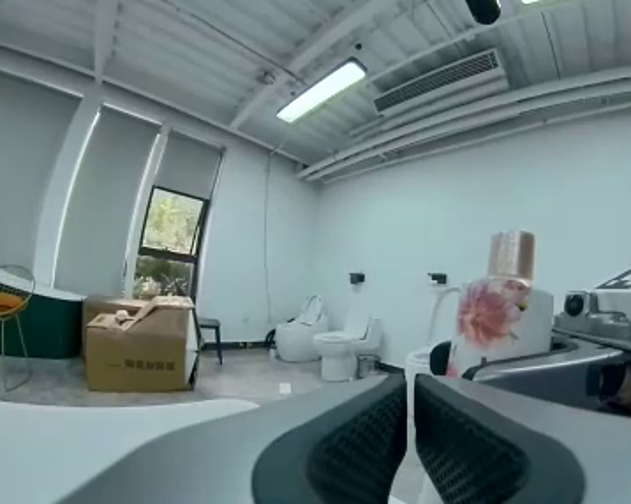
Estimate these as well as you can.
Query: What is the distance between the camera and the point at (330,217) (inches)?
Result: 159.0
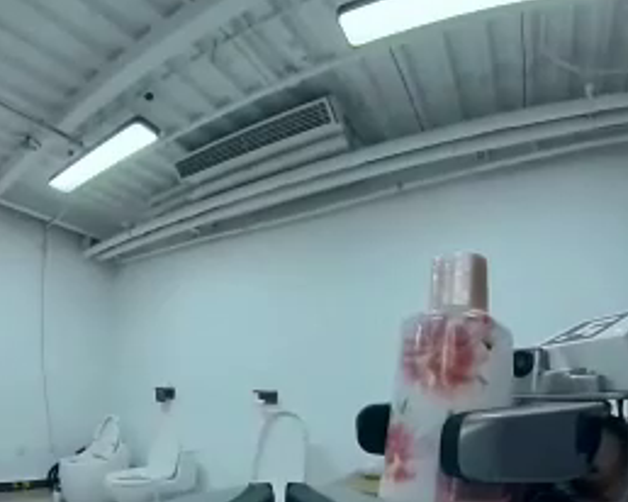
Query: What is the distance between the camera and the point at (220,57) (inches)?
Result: 80.1
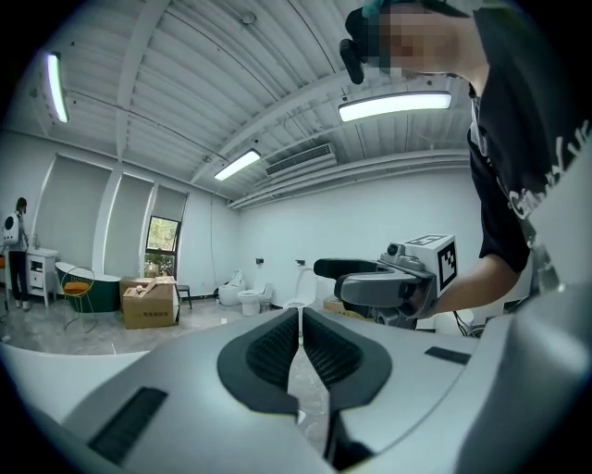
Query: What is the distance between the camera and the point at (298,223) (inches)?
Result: 116.2
